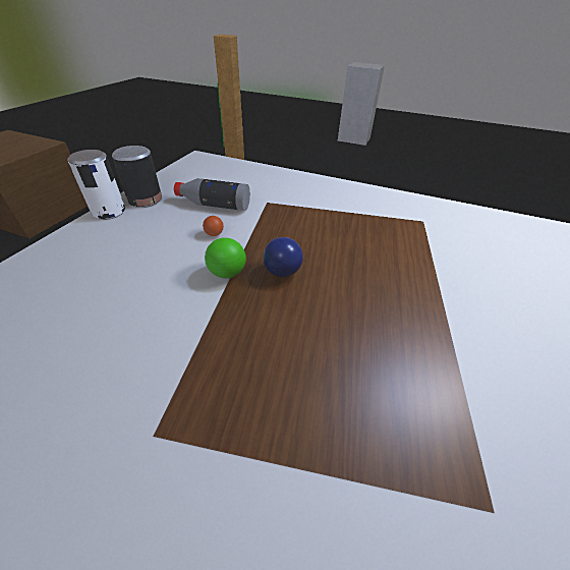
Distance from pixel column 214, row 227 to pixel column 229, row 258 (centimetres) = 13.5
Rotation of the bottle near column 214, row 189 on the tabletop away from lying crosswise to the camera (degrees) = 12
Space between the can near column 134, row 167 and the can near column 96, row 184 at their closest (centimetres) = 1.2
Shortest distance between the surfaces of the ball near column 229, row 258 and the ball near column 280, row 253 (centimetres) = 2.8
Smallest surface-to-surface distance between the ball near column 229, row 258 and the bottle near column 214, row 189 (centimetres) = 15.8
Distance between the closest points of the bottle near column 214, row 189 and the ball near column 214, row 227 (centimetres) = 6.3
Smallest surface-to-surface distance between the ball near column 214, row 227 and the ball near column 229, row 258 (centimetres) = 7.1
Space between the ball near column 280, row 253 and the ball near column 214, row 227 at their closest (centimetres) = 12.3
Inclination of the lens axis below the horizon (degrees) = 43
